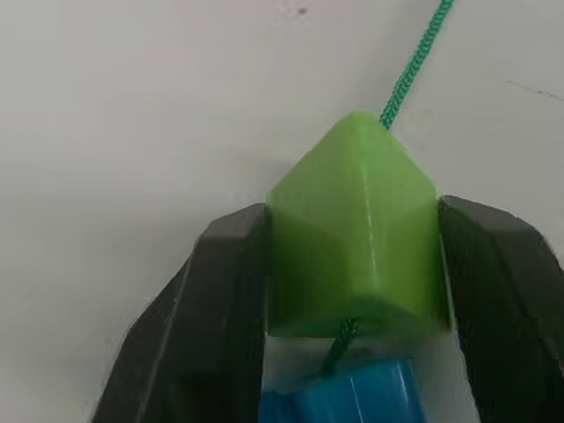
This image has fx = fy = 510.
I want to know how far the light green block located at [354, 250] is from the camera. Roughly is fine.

0.08 m

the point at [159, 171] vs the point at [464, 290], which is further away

the point at [159, 171]

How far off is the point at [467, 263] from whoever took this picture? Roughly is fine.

0.08 m

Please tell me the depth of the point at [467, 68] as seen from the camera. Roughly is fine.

0.11 m

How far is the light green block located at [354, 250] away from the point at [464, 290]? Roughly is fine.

0.02 m

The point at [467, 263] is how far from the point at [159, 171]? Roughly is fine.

0.07 m

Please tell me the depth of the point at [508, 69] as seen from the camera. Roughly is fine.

0.11 m

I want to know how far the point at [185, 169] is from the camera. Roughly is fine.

0.12 m

